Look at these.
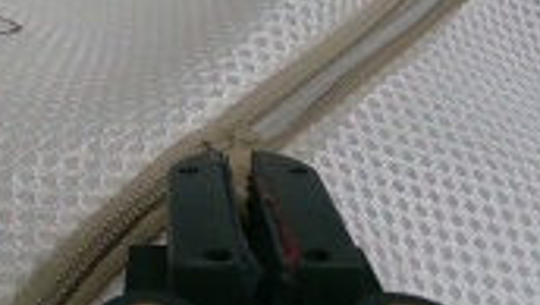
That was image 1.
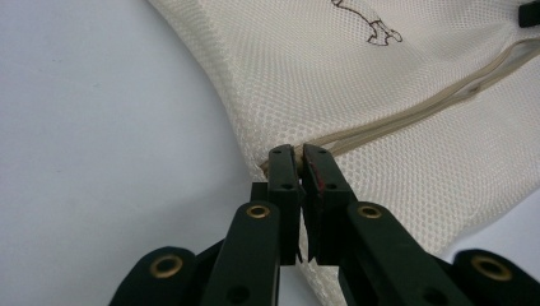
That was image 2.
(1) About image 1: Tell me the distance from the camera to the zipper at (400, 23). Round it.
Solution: The range from the camera to the zipper at (400, 23) is 20 cm.
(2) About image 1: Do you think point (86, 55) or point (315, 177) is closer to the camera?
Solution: Of point (86, 55) and point (315, 177), the shallower in depth is point (315, 177).
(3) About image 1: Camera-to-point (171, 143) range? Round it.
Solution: The distance from the camera to point (171, 143) comes out to 15 cm.
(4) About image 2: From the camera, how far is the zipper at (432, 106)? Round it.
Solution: In camera coordinates, the zipper at (432, 106) has a depth of 22 cm.
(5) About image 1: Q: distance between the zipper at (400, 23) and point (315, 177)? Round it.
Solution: The distance separating the zipper at (400, 23) and point (315, 177) is roughly 11 cm.
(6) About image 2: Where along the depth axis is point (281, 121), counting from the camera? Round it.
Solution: The distance from the camera to point (281, 121) comes out to 16 cm.
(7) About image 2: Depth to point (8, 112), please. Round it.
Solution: Point (8, 112) sits 15 cm from the camera.
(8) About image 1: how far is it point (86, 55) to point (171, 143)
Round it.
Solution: The 3D distance between point (86, 55) and point (171, 143) comes to 7 cm.
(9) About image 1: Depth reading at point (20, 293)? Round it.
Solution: Measured from the camera, point (20, 293) is 13 cm away.
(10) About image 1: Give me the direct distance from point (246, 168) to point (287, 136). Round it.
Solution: The segment joining point (246, 168) and point (287, 136) has a length of 4 cm.
